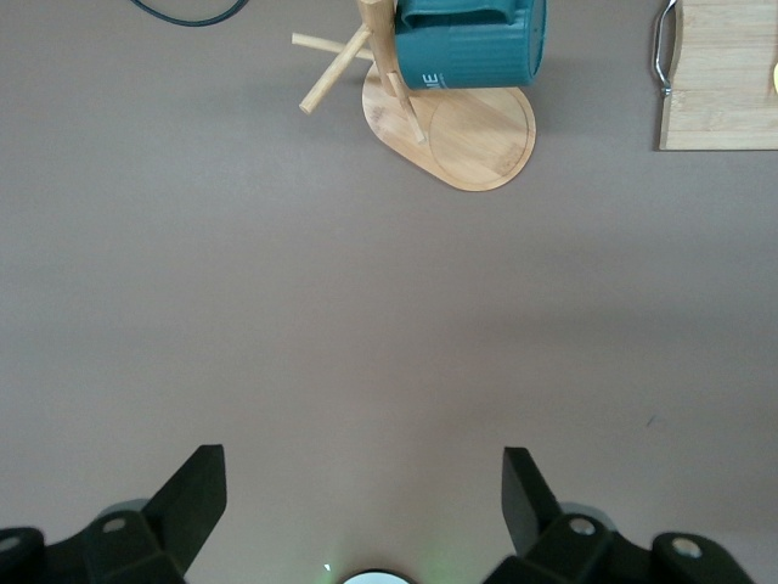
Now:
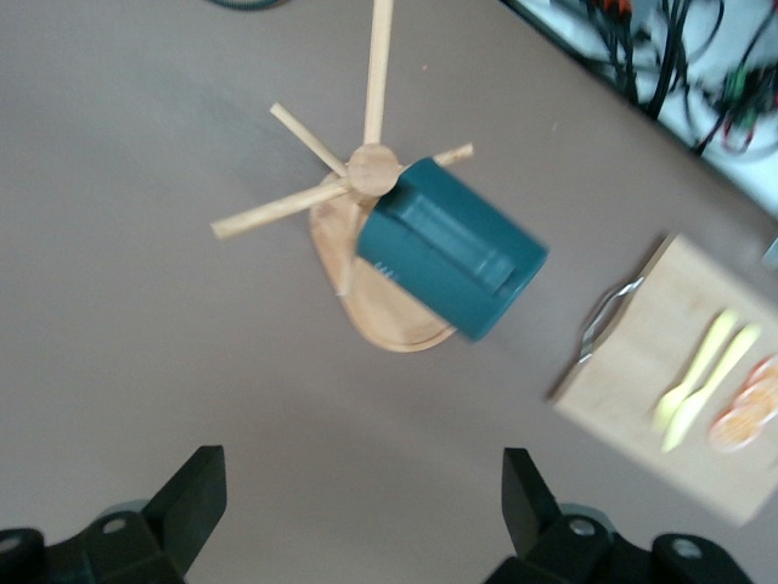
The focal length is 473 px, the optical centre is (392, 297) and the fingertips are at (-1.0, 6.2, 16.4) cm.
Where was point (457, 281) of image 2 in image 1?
[481, 34]
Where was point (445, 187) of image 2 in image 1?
out of view
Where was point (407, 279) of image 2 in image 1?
[450, 72]
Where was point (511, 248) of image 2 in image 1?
out of view
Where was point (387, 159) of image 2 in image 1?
out of view
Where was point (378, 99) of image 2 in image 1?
out of view
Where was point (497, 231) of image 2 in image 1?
out of view
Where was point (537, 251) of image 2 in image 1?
out of view
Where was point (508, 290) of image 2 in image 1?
[523, 8]
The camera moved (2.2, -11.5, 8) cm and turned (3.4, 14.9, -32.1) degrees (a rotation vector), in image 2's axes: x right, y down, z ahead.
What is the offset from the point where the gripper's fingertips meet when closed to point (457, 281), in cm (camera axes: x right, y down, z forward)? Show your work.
In image 1: (481, 34)
Lens distortion: small
Corrected for the turn = (481, 34) rotated by (-3.4, -14.9, 32.1) degrees = (472, 128)
Disparity in y = 128 - 281 = -153 px
Pixels from centre = 128 - 297 = -169 px
Depth = (focal length * move down - pixels from centre * move ahead) / disparity = (473 * (-11.5) - (-169) * 8) / (-153) = (-5439.5 - (-1352)) / (-153) = -4087.5 / (-153) = 26.7 cm
Right of the camera = (x - centre x) * depth / focal length = (457 - 392) * 26.7 / 473 = 3.7 cm
Down from the camera = (y - centre y) * depth / focal length = (281 - 297) * 26.7 / 473 = -0.9 cm
From the fingertips = (right, down, depth) - fingertips = (3.7, -0.9, 26.7) - (-1.0, 6.2, 16.4) = (4.7, -7.1, 10.3) cm
Would the fingertips close on that exact spot? no
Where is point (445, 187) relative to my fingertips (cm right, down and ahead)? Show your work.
In image 1: out of view, so can't triangulate
Depth ~ 26.2 cm
Right of the camera = (x - centre x) * depth / focal length = (445 - 392) * 26.2 / 473 = 2.9 cm
Down from the camera = (y - centre y) * depth / focal length = (187 - 297) * 26.2 / 473 = -6.1 cm
From the fingertips = (right, down, depth) - fingertips = (2.9, -6.1, 26.2) - (-1.0, 6.2, 16.4) = (3.9, -12.3, 9.8) cm
Would the fingertips close on that exact spot? no
